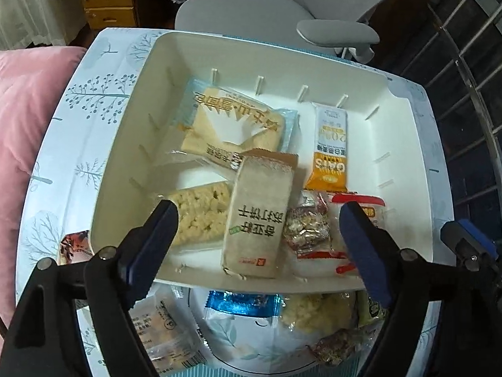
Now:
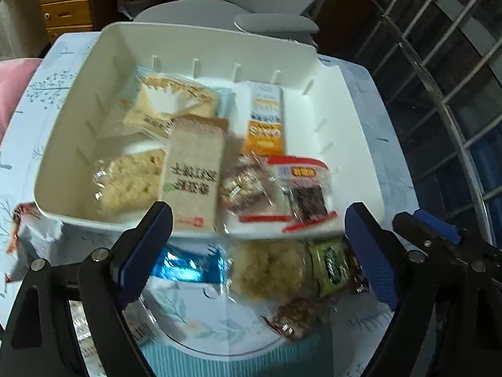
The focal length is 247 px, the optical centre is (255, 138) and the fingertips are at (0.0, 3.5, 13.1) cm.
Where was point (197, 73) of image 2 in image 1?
[260, 90]
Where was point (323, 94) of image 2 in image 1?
[389, 124]
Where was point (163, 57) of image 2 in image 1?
[223, 71]
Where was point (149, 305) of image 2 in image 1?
[203, 333]
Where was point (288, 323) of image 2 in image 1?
[328, 352]
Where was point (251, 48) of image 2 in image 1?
[321, 69]
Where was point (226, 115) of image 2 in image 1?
[291, 143]
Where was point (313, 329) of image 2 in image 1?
[348, 357]
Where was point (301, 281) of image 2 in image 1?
[347, 318]
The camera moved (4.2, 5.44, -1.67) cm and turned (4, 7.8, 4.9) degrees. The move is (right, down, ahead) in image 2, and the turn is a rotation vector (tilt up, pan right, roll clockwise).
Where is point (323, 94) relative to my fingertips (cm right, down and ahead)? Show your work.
Match in image 1: (389, 124)
Lens distortion: large, but it mostly cancels out here
Corrected for the turn = (389, 124) rotated by (-4, -7.8, -4.9) degrees = (347, 132)
Parallax in y = 132 − 94 = 38 px
Pixels from centre = 132 − 138 = -6 px
Depth = (focal length × move down − pixels from centre × move ahead) / parallax = (247 × 5.44 − (-6) × (-1.67)) / 38 = (1343.68 − 10.02) / 38 = 1333.66 / 38 = 35.1 cm
Right of the camera ≈ 10.0 cm
Down from the camera ≈ -6.6 cm
From the fingertips = (right, down, depth) − fingertips = (10.0, -6.6, 35.1) − (0.0, 3.5, 13.1) = (10.0, -10.1, 22.0) cm
Between the fingers? no
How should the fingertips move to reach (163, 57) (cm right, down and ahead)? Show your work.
Match in image 1: (223, 71)
Lens distortion: too large to triangulate
Estimated depth ≈ 30.6 cm
Right of the camera ≈ -12.5 cm
Down from the camera ≈ -11.0 cm
From the fingertips = (right, down, depth) − fingertips = (-12.5, -11.0, 30.6) − (0.0, 3.5, 13.1) = (-12.5, -14.5, 17.5) cm
Between the fingers? no
